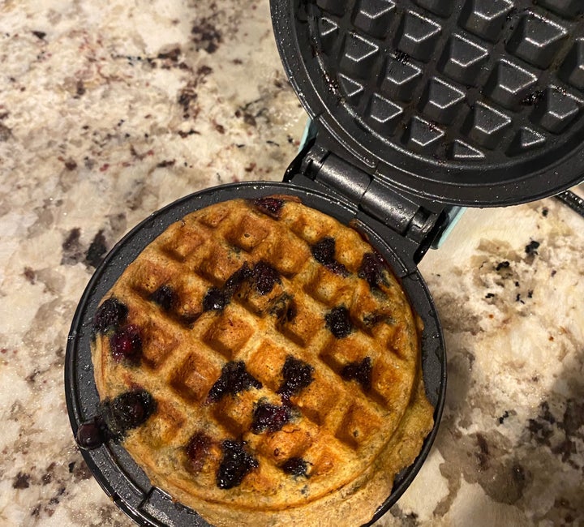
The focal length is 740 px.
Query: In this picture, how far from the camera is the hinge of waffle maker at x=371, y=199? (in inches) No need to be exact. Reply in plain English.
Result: I'd estimate 10in.
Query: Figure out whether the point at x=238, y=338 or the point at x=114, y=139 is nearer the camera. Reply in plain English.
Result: Should be the point at x=238, y=338.
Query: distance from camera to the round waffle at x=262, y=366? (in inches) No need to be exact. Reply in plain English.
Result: 9in or so.
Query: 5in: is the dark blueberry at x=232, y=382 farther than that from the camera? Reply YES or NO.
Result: YES
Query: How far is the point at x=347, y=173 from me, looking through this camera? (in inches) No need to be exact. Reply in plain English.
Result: The camera is 9in from the point at x=347, y=173.
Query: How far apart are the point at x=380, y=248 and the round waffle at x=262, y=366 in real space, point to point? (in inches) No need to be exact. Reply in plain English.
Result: About 2in apart.
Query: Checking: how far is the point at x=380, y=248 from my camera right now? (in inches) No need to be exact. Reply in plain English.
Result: Its depth is about 10in.
